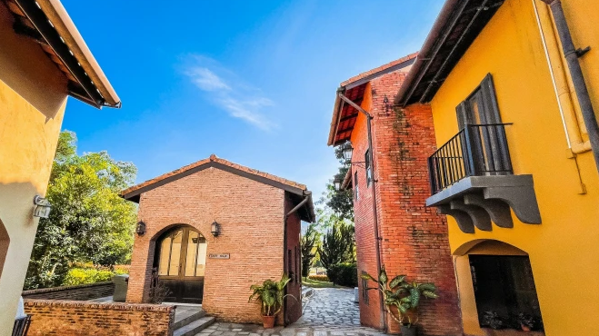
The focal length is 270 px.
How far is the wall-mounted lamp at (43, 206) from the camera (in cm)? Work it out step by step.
Edges: (41, 196), (41, 218)
Physical span ≈ 31.6 cm
Apparent span = 218 - 196 = 22 px
Depth = focal length × physical span / apparent span = 270 × 31.6 / 22 = 387.8 cm
